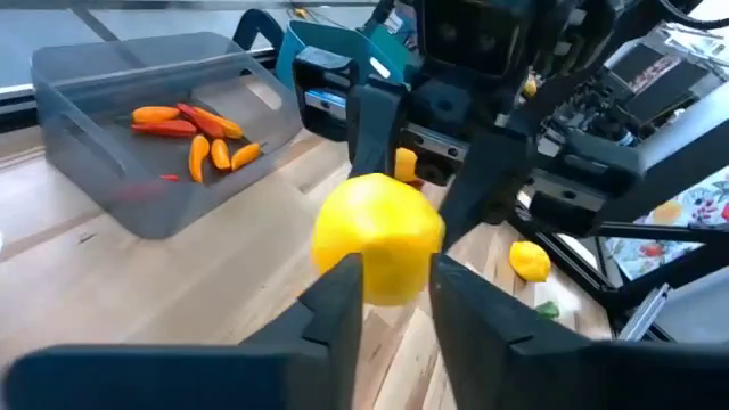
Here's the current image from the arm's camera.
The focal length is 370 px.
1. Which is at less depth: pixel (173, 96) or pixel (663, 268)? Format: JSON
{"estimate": "pixel (173, 96)"}
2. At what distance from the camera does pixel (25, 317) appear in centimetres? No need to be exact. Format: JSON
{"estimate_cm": 22}
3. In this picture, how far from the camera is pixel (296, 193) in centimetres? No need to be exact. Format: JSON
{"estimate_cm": 42}
